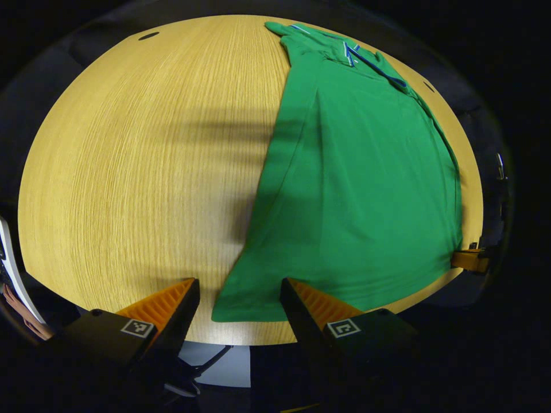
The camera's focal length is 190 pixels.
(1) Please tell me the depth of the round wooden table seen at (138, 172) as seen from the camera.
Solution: I'd say 0.129 meters.
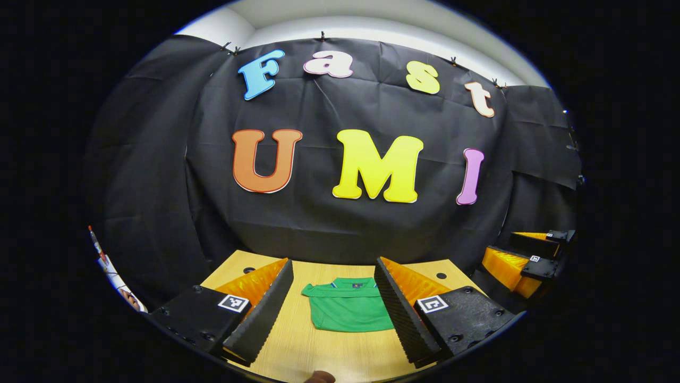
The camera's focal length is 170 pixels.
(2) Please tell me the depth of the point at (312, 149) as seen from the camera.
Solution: I'd say 0.490 meters.
